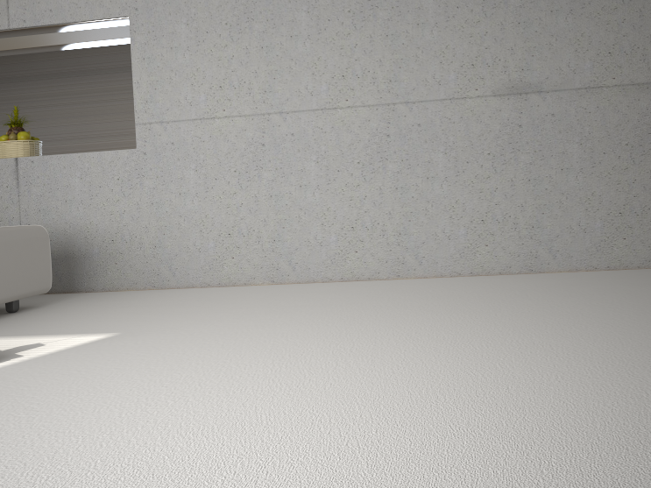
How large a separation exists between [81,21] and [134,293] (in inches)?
79.0

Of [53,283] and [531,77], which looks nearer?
[531,77]

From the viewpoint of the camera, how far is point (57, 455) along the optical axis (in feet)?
6.53

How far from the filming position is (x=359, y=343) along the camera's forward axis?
313 cm

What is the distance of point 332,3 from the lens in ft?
17.1

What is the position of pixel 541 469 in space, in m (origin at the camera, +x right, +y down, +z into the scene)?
(0.46, 0.47, 1.67)

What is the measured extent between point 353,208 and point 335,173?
10.9 inches

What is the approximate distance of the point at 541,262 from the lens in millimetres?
5071

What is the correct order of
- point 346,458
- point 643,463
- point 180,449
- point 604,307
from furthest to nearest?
point 604,307, point 180,449, point 346,458, point 643,463

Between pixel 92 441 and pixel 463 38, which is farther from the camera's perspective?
pixel 463 38

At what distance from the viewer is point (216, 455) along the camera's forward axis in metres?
1.91

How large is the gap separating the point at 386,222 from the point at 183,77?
5.80 feet

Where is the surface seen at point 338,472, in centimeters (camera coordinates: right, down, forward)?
(3, 50, 173)

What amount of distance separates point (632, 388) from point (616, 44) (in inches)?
130

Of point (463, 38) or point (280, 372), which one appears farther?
point (463, 38)

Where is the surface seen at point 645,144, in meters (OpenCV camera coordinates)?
(2.05, -0.64, 4.89)

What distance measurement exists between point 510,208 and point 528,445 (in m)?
3.42

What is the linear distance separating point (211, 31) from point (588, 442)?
4305mm

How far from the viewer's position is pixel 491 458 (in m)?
1.75

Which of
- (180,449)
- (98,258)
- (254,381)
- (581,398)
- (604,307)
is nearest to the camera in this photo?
(180,449)

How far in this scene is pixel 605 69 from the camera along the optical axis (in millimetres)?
4895

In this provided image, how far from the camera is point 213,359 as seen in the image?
302 cm

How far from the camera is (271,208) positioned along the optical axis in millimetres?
5387
